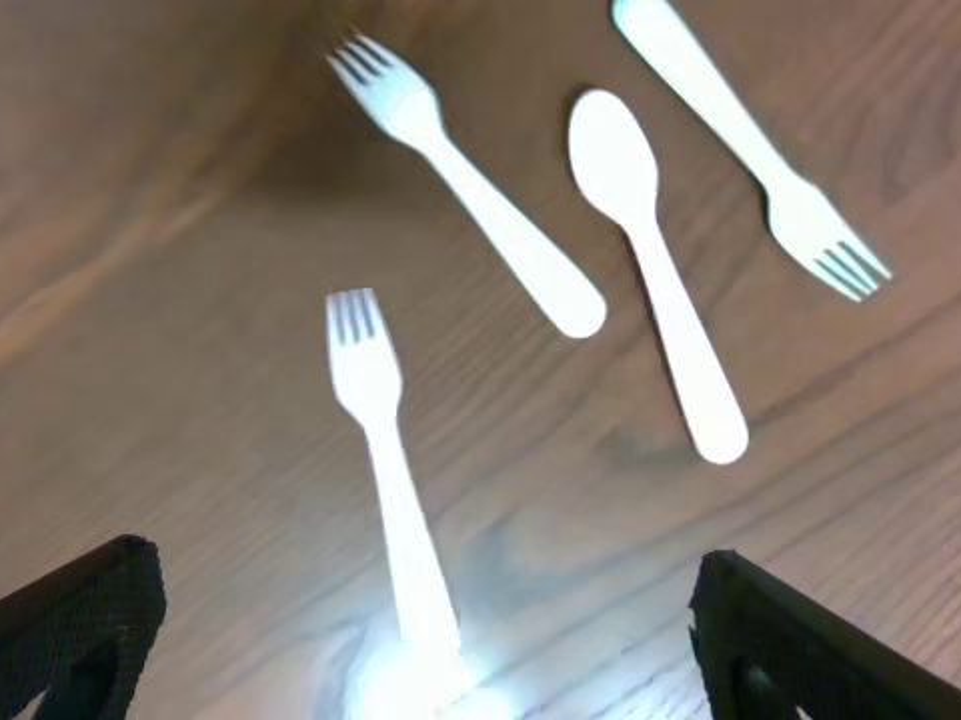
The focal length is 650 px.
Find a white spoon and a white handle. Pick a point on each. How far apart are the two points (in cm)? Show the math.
White spoon: at (613, 161), depth: about 27.0 cm
White handle: at (569, 299), depth: about 27.2 cm
Gap in the image plane: about 6.0 cm
Depth gap = 27.2 - 27.0 = 0.2 cm
Distance = sqrt(gap in the image plane^2 + depth gap^2) = sqrt(6.0^2 + 0.2^2) = 6.0 cm
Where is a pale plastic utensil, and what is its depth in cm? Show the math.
Location: (395, 97)
Opposite edges: (349, 44), (600, 326)
Apparent size = sqrt((600 - 349)^2 + (326 - 44)^2) = 378 px
Actual size: about 16.1 cm
Distance = focal length * actual size / apparent size = 650 * 16.1 / 378 = 27.7 cm
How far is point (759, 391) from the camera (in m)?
0.271
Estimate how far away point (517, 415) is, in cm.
27.3
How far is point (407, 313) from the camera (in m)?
0.274
